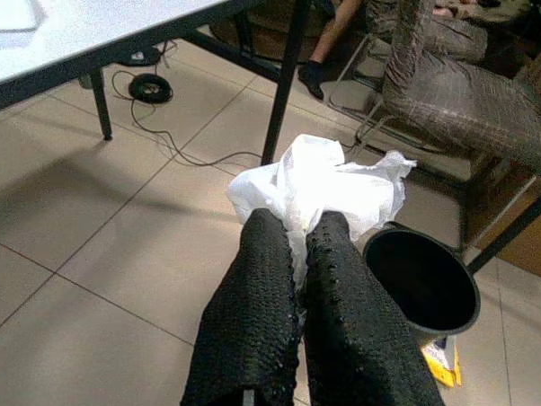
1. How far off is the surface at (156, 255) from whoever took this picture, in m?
0.908 m
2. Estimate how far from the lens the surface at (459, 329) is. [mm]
682 mm
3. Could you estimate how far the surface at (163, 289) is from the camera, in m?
0.854 m
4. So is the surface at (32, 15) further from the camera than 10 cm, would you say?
yes
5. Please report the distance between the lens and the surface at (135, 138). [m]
1.172 m
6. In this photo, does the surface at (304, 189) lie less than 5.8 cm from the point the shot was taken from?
no
